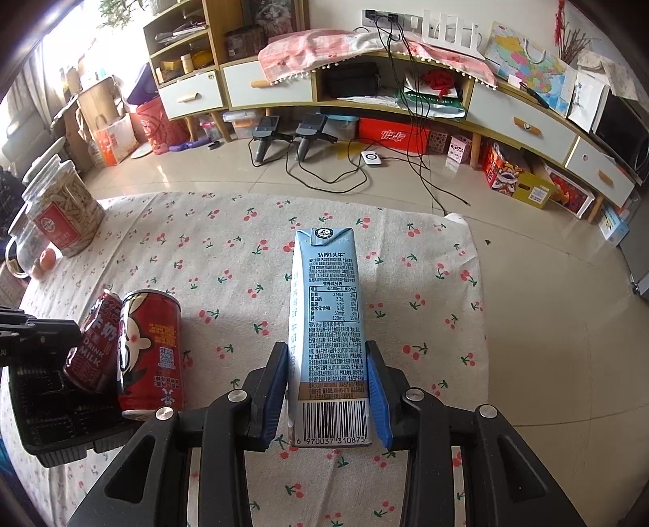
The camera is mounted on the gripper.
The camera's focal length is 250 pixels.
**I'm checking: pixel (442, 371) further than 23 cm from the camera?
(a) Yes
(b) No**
(b) No

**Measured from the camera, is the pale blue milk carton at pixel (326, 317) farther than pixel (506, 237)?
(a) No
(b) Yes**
(a) No

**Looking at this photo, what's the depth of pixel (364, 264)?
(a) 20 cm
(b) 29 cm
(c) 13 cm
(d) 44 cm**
(a) 20 cm

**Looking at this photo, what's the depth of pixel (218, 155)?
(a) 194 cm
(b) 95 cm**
(b) 95 cm

